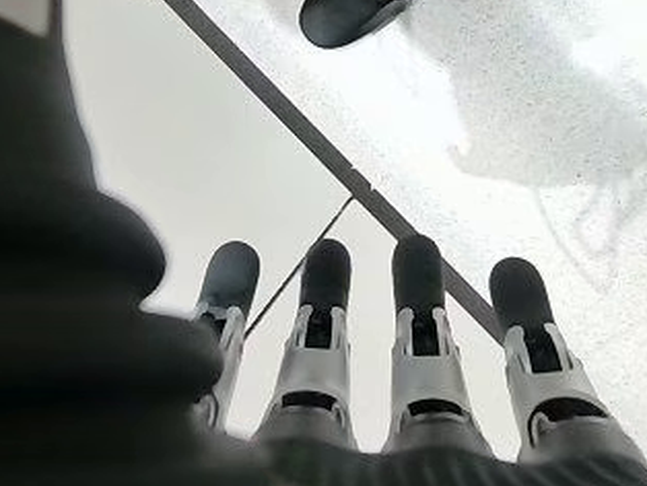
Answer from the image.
* **measured depth of point (604, 332):** 70.2 cm
* **point (200, 9) depth:** 66.5 cm
* **point (549, 56) distance to camera:** 59.4 cm
* **depth reading for point (406, 9):** 61.1 cm
* **estimated depth of point (505, 134):** 63.8 cm
* **depth to point (316, 77):** 66.4 cm
* **straight-line distance point (549, 56) to point (200, 9):** 36.2 cm
